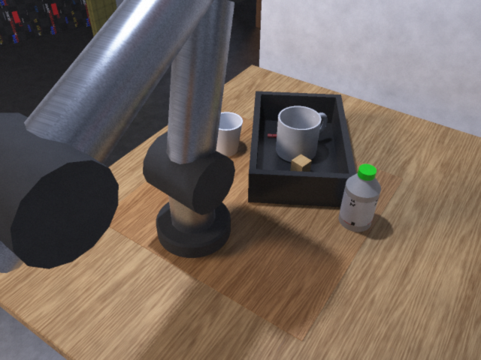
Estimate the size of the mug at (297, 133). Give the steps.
Actual span ~ 8.4 cm
Endpoints: (277, 132), (318, 135)
Span in the image = sqrt((318 - 277)**2 + (135 - 132)**2) = 41 px
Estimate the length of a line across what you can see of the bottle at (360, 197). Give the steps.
Actual span ~ 5.9 cm
Endpoints: (343, 193), (377, 201)
Span in the image = sqrt((377 - 343)**2 + (201 - 193)**2) = 35 px
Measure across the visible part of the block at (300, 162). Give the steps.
Actual span ~ 3.9 cm
Endpoints: (291, 162), (310, 163)
Span in the image = sqrt((310 - 291)**2 + (163 - 162)**2) = 19 px
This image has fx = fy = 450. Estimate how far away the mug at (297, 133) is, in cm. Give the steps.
Distance from the camera = focal length * actual span / span in the image = 450 * 8.4 / 41 = 92.2 cm
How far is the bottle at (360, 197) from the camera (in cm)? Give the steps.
Distance from the camera = focal length * actual span / span in the image = 450 * 5.9 / 35 = 75.9 cm
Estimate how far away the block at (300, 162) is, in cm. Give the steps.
Distance from the camera = focal length * actual span / span in the image = 450 * 3.9 / 19 = 92.4 cm
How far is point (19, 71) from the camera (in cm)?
272.1
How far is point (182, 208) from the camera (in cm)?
73.9
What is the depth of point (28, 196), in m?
0.336
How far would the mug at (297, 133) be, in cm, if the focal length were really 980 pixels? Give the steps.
Distance from the camera = focal length * actual span / span in the image = 980 * 8.4 / 41 = 200.8 cm
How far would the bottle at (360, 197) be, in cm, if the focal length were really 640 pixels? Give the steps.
Distance from the camera = focal length * actual span / span in the image = 640 * 5.9 / 35 = 107.9 cm
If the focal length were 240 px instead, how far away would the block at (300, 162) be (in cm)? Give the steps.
Distance from the camera = focal length * actual span / span in the image = 240 * 3.9 / 19 = 49.3 cm
